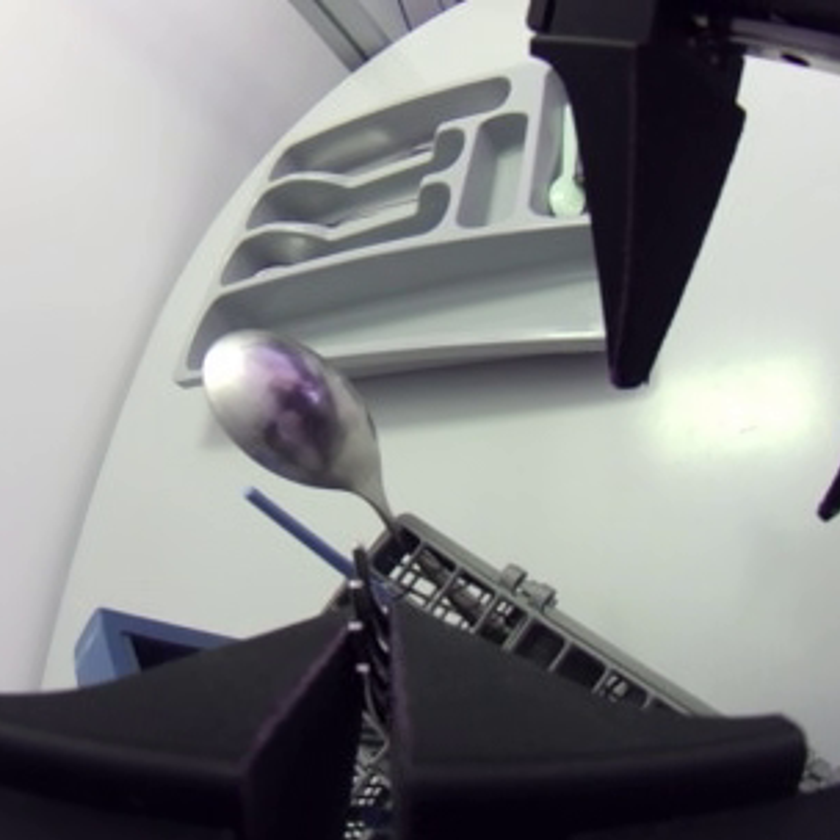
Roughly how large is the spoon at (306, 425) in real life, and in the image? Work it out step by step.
Actual span: about 6.9 cm
Edge pixels: (208, 346), (383, 486)
Apparent span = sqrt((383 - 208)^2 + (486 - 346)^2) = 224 px
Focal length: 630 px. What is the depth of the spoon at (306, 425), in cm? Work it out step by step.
Distance from the camera = focal length * actual span / apparent span = 630 * 6.9 / 224 = 19.4 cm
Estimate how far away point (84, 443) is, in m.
0.631
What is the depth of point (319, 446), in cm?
18.3
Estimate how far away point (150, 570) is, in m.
0.496
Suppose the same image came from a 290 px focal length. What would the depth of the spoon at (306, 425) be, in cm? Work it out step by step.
Distance from the camera = focal length * actual span / apparent span = 290 * 6.9 / 224 = 8.9 cm
